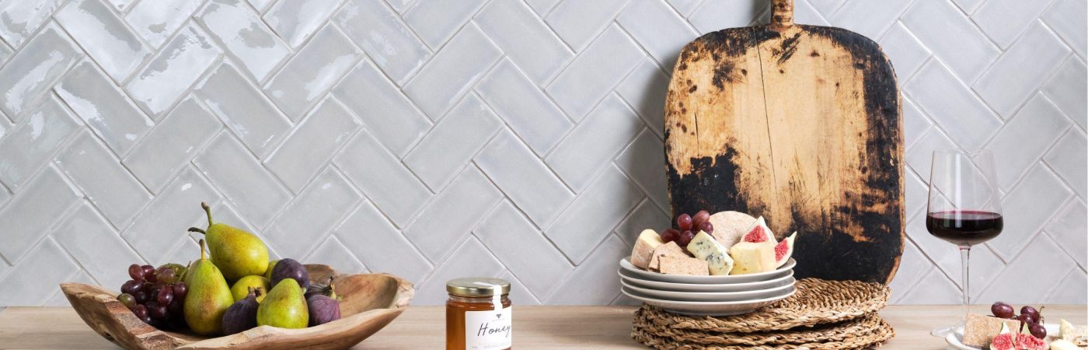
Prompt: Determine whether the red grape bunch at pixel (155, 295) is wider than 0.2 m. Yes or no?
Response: No.

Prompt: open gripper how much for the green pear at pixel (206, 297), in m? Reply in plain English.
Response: Best guess: 0.06 m.

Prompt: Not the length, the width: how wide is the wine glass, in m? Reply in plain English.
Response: roughly 0.09 m

